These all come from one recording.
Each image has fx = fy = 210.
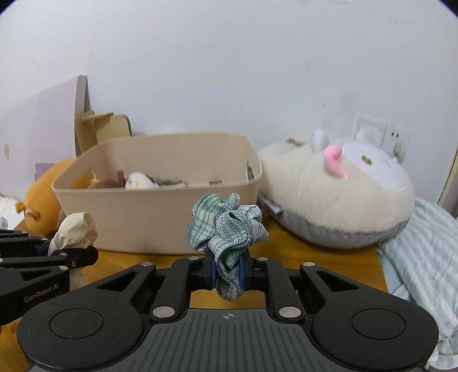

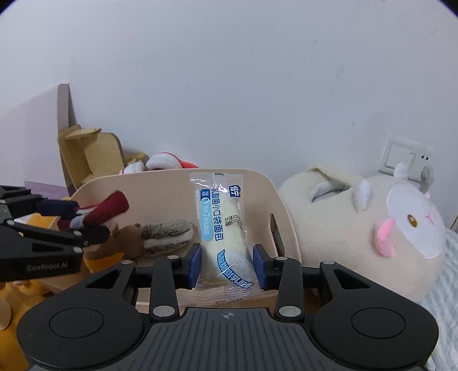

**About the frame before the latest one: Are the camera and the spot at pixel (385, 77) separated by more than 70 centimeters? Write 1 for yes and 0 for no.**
0

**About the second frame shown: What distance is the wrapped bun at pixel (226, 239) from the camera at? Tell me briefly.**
13.9 centimeters or so.

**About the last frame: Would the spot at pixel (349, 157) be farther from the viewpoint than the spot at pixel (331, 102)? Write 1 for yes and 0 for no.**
1

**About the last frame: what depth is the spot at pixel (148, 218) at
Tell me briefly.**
34.6 centimeters from the camera.

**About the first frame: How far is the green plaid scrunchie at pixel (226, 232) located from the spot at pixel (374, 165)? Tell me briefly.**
Around 25.5 centimeters.

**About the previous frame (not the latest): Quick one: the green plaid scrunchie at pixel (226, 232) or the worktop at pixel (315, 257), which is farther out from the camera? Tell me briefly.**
I'd go with the worktop.

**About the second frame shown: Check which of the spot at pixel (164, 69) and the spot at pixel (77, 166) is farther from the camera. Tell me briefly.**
It would be the spot at pixel (77, 166).

